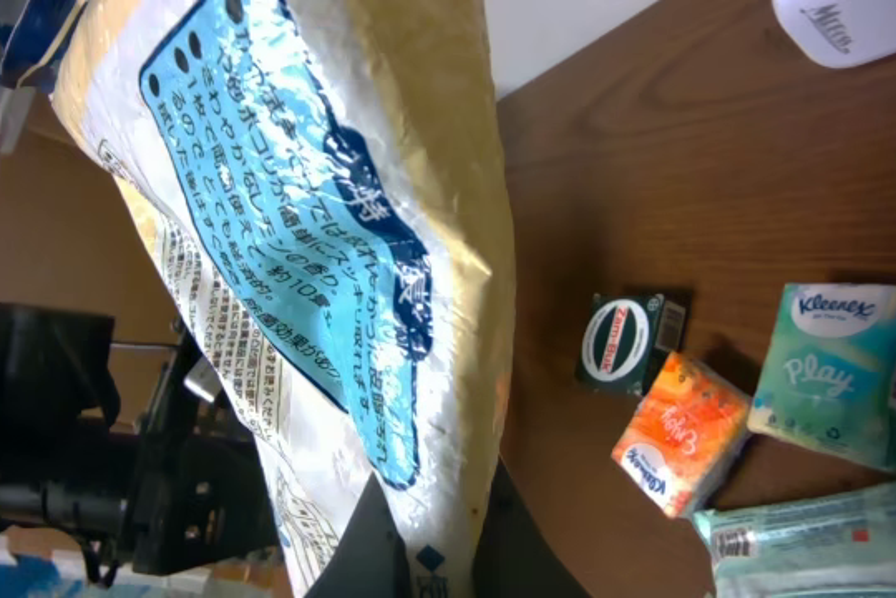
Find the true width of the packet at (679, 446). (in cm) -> roughly 5.3 centimetres
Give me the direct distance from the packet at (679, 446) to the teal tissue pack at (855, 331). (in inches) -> roughly 3.7 inches
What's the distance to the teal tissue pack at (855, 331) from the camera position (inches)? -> roughly 8.7 inches
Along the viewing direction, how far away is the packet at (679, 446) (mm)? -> roughly 275 millimetres
